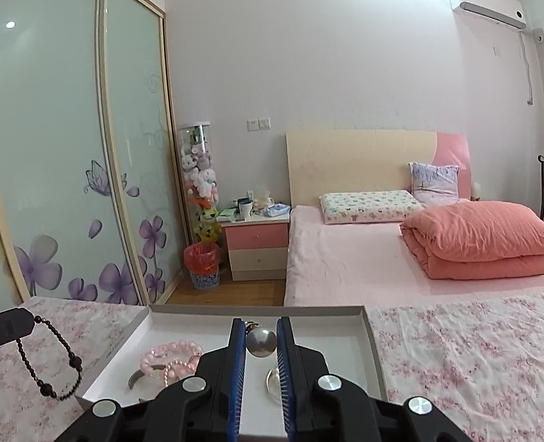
In this picture, how far from the camera is pixel (257, 29)?
(A) 312 cm
(B) 199 cm
(B)
How far into the scene is pixel (32, 124), counting from the camera?
(A) 317 cm
(B) 601 cm
(C) 167 cm
(D) 88 cm
(D)
Now determine: pixel (53, 78) or pixel (199, 395), which is farther from the camera?
(A) pixel (53, 78)
(B) pixel (199, 395)
(A)
Depth estimate for pixel (223, 217), please.
(A) 213 cm
(B) 104 cm
(C) 439 cm
(A)
Guess how far pixel (450, 119) is from the lens.
(A) 44 cm
(B) 94 cm
(C) 201 cm
(C)
Taking depth into account, what's the distance between pixel (257, 29) and pixel (53, 78)?
(A) 81 cm
(B) 159 cm
(B)
